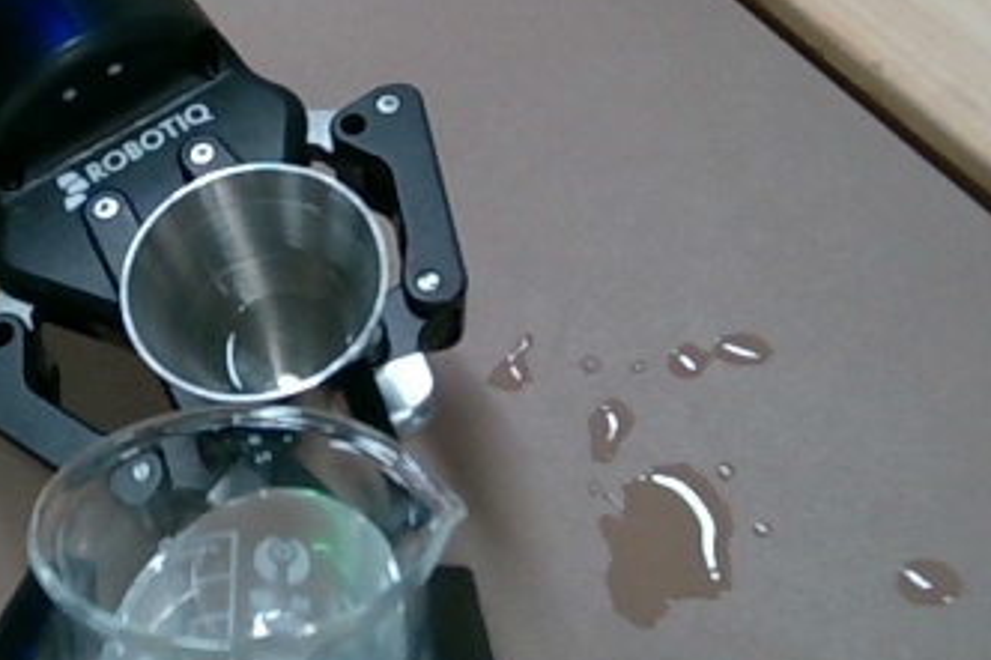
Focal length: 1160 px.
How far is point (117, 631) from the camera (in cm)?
13.4
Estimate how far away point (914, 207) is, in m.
0.328
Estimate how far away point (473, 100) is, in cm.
38.9
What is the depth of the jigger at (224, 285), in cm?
20.7
